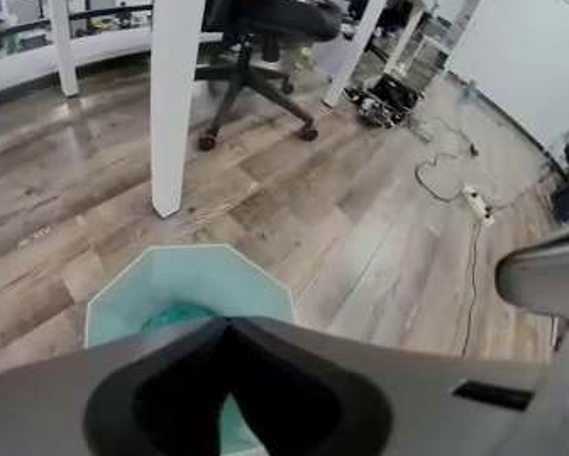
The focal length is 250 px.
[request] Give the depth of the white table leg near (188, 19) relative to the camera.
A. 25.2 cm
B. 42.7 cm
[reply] A.
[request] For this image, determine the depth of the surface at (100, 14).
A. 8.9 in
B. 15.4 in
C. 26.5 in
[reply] C.
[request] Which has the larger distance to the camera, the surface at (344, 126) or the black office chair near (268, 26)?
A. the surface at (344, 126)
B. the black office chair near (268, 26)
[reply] A.
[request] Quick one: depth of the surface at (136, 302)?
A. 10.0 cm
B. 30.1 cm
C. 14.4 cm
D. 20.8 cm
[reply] B.
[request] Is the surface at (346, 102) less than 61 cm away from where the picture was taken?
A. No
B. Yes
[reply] A.
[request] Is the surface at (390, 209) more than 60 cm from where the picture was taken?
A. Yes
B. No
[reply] A.
